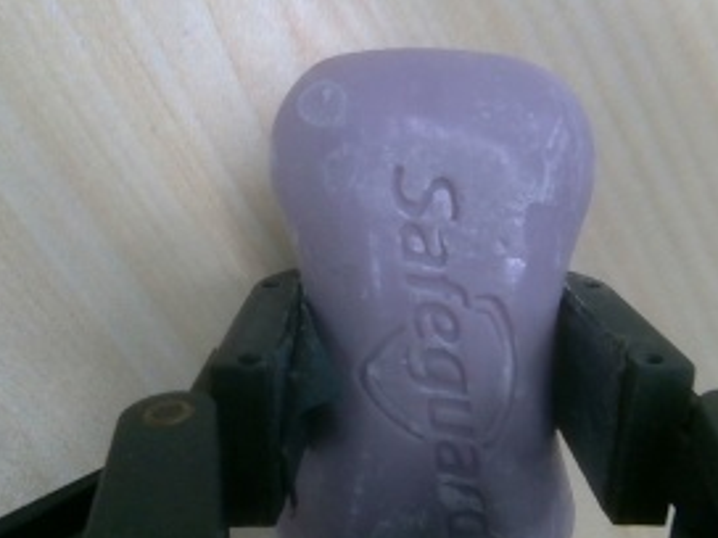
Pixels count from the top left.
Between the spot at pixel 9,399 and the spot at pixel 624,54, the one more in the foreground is the spot at pixel 9,399.
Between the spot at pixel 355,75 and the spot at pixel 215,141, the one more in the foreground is the spot at pixel 355,75.
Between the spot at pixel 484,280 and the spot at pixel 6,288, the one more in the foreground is the spot at pixel 484,280.
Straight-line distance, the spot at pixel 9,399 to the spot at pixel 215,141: 6.2 centimeters.
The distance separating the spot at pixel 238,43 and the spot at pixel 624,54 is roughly 8.7 centimeters.
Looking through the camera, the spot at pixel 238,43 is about 11.2 centimeters away.
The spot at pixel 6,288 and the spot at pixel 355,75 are 7.9 centimeters apart.
